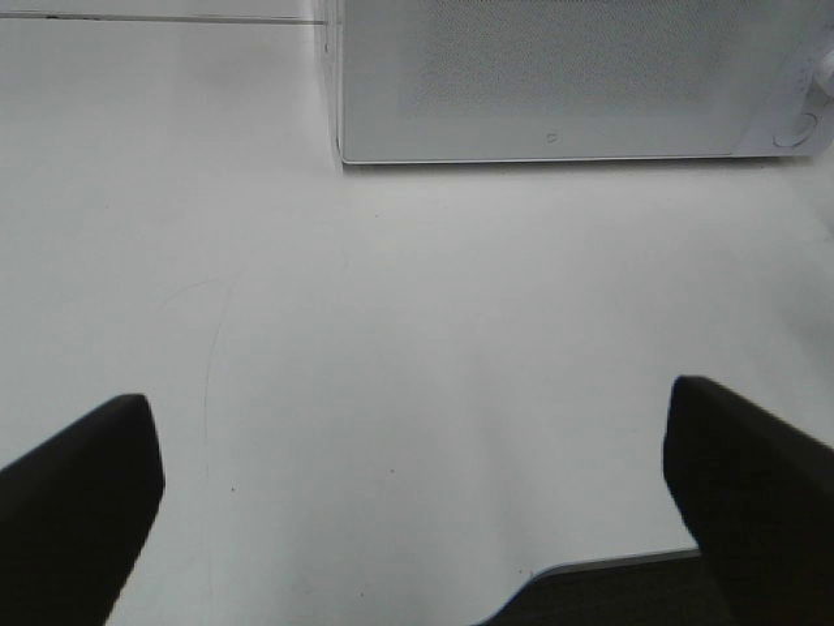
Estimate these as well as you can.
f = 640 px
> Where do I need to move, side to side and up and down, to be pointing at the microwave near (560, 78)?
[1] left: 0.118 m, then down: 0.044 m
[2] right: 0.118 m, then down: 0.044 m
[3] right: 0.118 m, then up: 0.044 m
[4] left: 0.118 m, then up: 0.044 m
3
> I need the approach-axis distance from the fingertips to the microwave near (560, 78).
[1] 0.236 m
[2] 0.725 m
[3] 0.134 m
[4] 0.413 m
4
